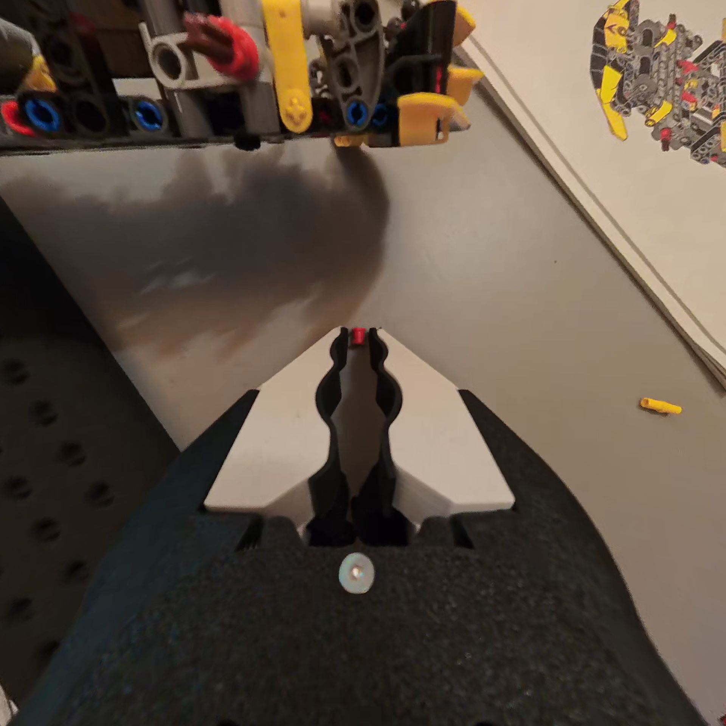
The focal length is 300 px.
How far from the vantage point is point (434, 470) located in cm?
7.1

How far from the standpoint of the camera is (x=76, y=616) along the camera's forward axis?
0.418ft

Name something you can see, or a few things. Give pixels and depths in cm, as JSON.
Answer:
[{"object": "open instruction booklet", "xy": [628, 157], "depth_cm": 15.3}, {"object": "model", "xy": [275, 78], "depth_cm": 7.1}, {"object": "loose yellow pin", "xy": [661, 405], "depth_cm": 15.1}, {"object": "black perforated mat", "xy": [47, 432], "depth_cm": 13.0}, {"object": "small red pin", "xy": [356, 337], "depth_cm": 14.9}]

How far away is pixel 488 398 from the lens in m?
0.15

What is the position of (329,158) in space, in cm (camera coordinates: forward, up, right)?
(15.4, 10.3, -1.7)

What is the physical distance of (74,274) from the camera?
152mm

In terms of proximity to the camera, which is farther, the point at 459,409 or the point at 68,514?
the point at 68,514

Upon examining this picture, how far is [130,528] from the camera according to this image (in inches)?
2.35

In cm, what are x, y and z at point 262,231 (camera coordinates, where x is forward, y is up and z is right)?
(15.3, 6.6, -5.0)

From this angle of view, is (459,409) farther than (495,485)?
Yes

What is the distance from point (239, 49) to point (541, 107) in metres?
0.16

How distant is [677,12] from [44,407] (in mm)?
352

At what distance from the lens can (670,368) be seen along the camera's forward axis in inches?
6.15

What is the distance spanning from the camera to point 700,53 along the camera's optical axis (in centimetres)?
15.3

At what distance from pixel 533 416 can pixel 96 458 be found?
0.20m

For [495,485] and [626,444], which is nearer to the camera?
[495,485]

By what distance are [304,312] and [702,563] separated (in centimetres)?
24.1

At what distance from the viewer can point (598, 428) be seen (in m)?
0.16
